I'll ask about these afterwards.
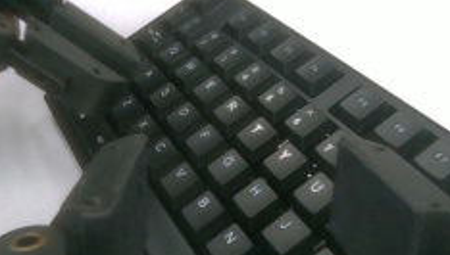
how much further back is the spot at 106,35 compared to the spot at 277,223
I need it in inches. around 1.0 inches
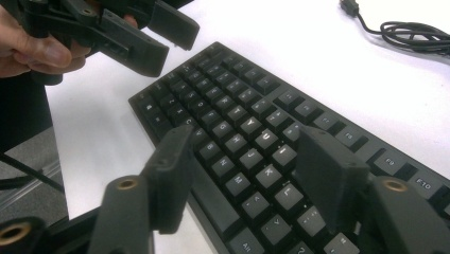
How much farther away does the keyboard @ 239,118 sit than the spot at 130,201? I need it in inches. around 5.2 inches
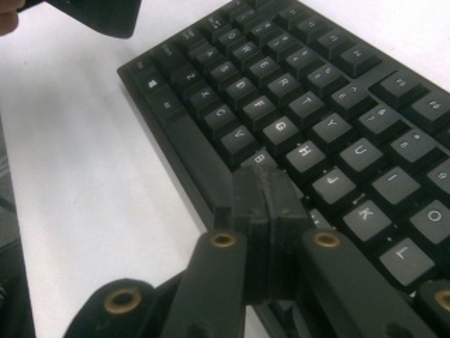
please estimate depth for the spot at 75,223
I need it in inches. around 6.8 inches
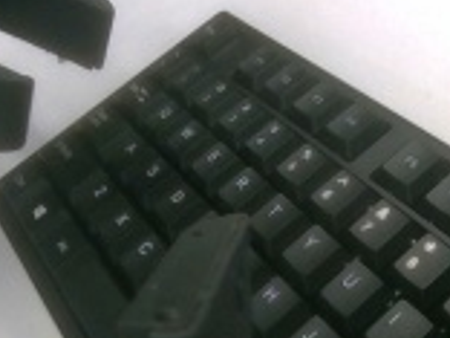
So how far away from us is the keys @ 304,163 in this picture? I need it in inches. around 8.0 inches
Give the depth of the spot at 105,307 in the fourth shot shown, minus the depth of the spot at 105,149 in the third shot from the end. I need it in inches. -1.5 inches
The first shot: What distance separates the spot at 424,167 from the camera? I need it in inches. around 6.0 inches
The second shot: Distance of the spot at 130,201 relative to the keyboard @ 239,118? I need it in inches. around 5.5 inches
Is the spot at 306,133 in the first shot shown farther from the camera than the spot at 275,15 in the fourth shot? no
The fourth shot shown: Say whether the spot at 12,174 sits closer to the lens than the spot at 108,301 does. no
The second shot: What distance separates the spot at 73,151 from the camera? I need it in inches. around 9.8 inches
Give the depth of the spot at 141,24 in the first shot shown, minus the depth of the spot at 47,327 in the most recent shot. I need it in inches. 2.2 inches
